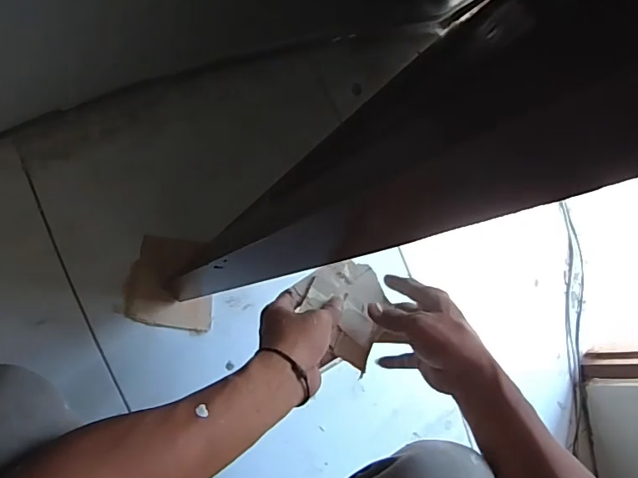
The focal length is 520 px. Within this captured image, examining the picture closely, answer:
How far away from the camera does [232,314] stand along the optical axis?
0.706m

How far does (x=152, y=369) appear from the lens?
0.645 m

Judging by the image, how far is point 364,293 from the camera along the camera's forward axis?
1.830ft

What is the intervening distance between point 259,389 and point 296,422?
373mm

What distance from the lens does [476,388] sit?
0.442 m

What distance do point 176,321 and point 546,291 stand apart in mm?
813

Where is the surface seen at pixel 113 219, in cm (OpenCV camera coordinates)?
(-27.7, -2.7, 65.8)

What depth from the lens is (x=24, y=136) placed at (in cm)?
62.1

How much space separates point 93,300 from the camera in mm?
626

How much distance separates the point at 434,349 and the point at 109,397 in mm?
423

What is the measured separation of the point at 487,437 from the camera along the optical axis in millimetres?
438

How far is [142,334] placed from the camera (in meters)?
0.645

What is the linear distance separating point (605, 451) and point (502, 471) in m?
0.853

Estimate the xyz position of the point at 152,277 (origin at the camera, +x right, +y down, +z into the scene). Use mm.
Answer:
(-221, 52, 662)

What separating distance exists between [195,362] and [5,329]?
261 millimetres

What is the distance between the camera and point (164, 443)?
0.299m

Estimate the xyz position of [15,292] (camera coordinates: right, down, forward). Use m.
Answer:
(-0.389, 0.070, 0.578)
